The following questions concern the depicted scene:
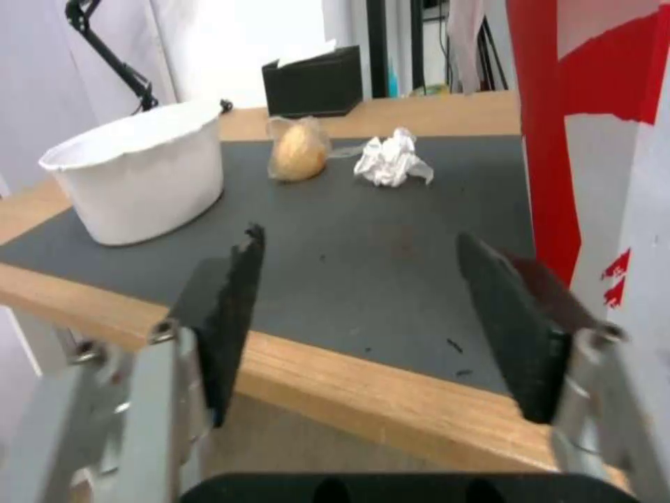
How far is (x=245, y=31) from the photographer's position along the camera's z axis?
97.0cm

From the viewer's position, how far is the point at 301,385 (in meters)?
0.25

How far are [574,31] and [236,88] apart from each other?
103.7 centimetres

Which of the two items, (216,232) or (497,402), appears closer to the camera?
(497,402)

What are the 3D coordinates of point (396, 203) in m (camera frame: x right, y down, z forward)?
(0.072, -0.044, 0.412)

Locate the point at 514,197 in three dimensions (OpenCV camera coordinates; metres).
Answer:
(0.202, -0.046, 0.386)

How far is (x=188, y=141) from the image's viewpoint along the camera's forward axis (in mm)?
428

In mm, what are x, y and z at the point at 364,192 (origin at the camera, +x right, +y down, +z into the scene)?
(36, -58, 448)

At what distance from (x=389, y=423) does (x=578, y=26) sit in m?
0.19

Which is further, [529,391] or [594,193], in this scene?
[594,193]

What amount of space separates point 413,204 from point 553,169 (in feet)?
0.73

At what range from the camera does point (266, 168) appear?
57.9 centimetres

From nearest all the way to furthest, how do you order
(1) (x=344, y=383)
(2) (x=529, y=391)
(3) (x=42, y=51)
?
1. (2) (x=529, y=391)
2. (1) (x=344, y=383)
3. (3) (x=42, y=51)

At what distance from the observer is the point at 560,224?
189mm

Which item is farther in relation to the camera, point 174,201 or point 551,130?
point 174,201

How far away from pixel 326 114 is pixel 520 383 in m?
0.75

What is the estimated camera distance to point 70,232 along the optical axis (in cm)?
49.2

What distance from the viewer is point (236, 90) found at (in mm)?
1060

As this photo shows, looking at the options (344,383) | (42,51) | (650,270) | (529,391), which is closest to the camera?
(529,391)

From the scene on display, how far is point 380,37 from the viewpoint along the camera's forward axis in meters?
1.00

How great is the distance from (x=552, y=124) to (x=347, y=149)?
0.40 m

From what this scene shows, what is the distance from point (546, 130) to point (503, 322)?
0.13 m

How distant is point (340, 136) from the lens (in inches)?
25.69
